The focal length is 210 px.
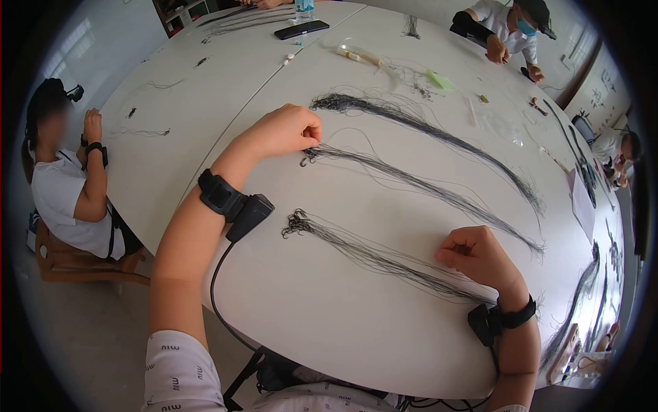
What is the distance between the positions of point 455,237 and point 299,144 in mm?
236

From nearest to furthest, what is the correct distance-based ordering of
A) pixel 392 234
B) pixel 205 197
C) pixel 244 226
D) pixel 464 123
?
1. pixel 205 197
2. pixel 244 226
3. pixel 392 234
4. pixel 464 123

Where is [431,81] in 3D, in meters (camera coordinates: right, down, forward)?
(0.236, -0.289, 0.376)

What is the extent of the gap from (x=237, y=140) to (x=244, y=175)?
0.042 meters

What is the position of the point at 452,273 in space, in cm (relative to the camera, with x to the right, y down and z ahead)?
(17.6, 9.4, 24.9)

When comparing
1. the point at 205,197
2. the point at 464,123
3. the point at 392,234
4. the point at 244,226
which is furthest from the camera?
the point at 464,123

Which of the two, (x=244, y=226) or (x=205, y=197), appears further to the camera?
(x=244, y=226)

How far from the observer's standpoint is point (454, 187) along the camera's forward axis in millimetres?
291

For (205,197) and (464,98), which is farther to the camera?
(464,98)

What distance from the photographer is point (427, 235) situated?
27.1 cm

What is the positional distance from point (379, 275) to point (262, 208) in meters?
0.168

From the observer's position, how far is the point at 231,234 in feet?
0.797

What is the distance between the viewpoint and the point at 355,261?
260mm

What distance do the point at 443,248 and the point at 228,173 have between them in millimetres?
280

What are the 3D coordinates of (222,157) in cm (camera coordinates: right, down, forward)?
(-12.1, -5.7, 21.3)

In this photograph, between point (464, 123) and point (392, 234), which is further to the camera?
point (464, 123)

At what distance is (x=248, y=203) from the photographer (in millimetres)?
241

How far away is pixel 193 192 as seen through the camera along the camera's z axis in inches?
8.35

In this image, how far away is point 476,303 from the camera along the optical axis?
0.228 metres

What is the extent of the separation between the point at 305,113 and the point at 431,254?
25.4cm

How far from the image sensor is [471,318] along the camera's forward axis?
206mm

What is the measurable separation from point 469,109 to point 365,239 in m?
0.374

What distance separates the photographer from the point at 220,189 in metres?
0.211
